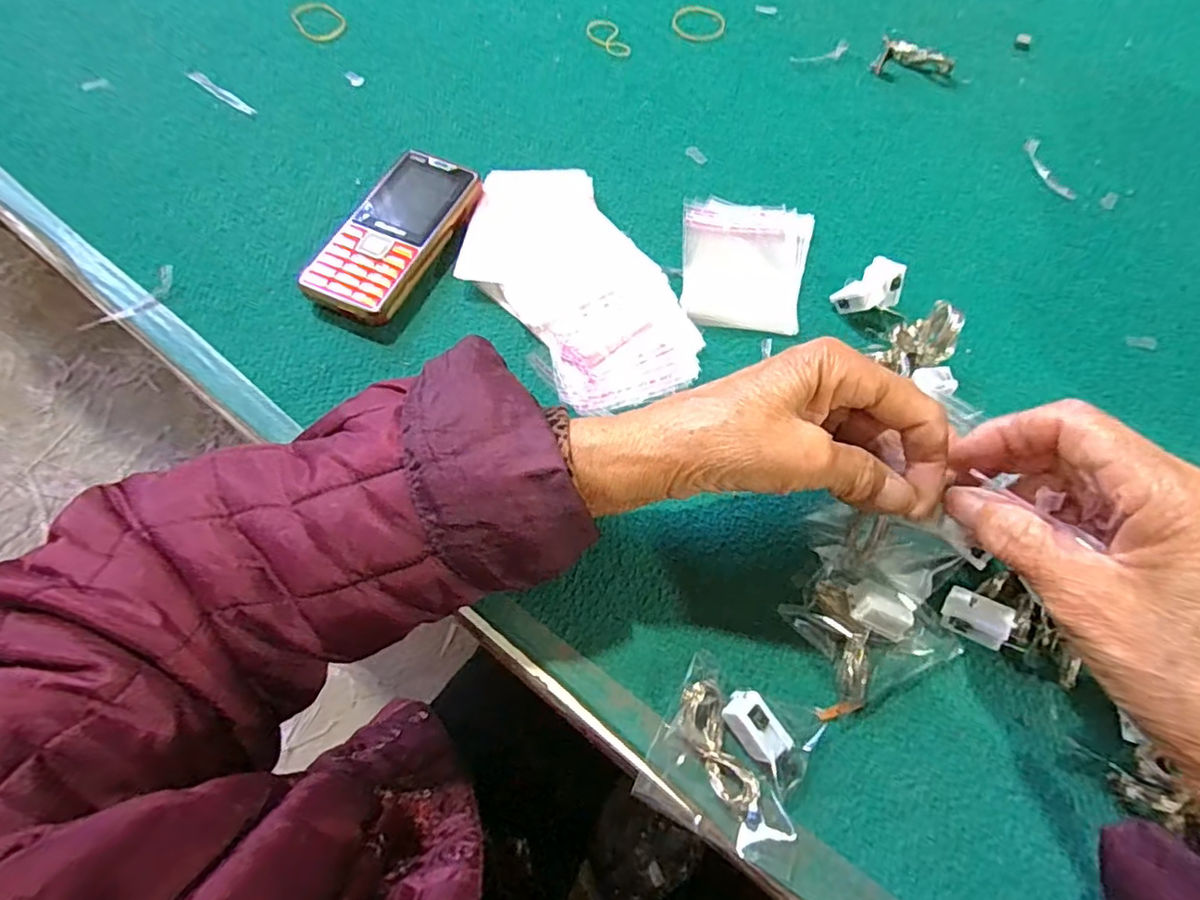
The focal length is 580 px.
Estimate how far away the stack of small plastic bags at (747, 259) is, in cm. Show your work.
Opposite edges: (682, 256), (804, 273)
True span parallel to the image plane ~ 7.8 cm
Apparent span = sqrt((804 - 682)**2 + (273 - 256)**2) = 123 px
Distance from the camera = focal length * true span / apparent span = 580 * 7.8 / 123 = 36.8 cm
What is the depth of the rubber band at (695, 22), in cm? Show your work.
Opposite edges: (670, 24), (726, 24)
True span parallel to the image plane ~ 4.6 cm
Apparent span = 726 - 670 = 56 px
Distance from the camera = focal length * true span / apparent span = 580 * 4.6 / 56 = 47.6 cm
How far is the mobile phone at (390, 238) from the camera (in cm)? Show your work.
Opposite edges: (447, 161), (333, 311)
True span parallel to the image plane ~ 11.8 cm
Apparent span = sqrt((447 - 333)**2 + (311 - 161)**2) = 188 px
Distance from the camera = focal length * true span / apparent span = 580 * 11.8 / 188 = 36.4 cm
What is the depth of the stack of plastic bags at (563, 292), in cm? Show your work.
Opposite edges: (491, 171), (677, 391)
True span parallel to the image plane ~ 17.8 cm
Apparent span = sqrt((677 - 491)**2 + (391 - 171)**2) = 288 px
Distance from the camera = focal length * true span / apparent span = 580 * 17.8 / 288 = 35.8 cm
